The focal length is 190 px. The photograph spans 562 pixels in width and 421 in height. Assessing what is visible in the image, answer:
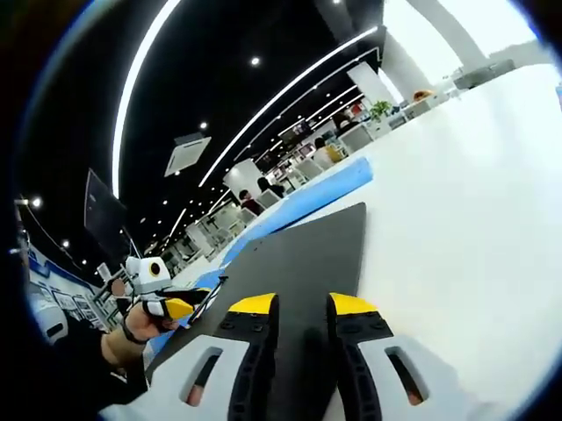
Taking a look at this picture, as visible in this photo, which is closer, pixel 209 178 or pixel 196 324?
pixel 196 324

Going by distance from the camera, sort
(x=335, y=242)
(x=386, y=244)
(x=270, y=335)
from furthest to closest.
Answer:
(x=335, y=242) > (x=386, y=244) > (x=270, y=335)

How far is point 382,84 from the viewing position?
457.7 centimetres

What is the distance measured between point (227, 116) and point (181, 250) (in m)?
4.571

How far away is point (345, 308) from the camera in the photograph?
89mm

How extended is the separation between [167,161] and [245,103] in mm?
2246

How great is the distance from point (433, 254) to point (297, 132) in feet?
12.340

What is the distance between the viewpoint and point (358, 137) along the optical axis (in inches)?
94.28

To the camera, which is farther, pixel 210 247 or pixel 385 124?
pixel 210 247

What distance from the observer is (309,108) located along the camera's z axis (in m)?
5.893

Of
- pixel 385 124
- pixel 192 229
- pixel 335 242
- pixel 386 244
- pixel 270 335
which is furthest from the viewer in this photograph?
pixel 192 229

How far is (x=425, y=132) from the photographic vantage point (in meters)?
0.384

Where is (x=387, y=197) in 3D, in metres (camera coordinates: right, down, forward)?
(0.127, -0.023, 0.246)

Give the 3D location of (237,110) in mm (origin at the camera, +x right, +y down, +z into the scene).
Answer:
(-1438, -2428, 3673)

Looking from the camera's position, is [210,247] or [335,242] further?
[210,247]

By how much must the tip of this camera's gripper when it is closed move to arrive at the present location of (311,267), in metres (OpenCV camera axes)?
(0.001, -0.001, 0.054)

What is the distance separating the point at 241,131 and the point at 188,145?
5.830 ft

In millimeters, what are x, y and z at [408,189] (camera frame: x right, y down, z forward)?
(150, -34, 221)

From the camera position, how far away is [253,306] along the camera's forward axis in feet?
0.294

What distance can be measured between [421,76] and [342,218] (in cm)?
522.1

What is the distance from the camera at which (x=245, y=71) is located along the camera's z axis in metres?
2.592

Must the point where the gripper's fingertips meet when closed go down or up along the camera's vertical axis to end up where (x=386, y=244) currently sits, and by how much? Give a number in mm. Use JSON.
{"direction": "up", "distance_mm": 26}

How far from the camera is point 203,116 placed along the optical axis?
300.8 centimetres

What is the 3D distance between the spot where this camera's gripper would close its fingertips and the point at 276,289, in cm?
6.5

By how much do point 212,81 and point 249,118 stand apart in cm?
213.2

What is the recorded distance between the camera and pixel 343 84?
5.367m

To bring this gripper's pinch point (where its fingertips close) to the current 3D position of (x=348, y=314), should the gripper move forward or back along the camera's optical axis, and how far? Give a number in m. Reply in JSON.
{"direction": "back", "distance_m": 0.045}
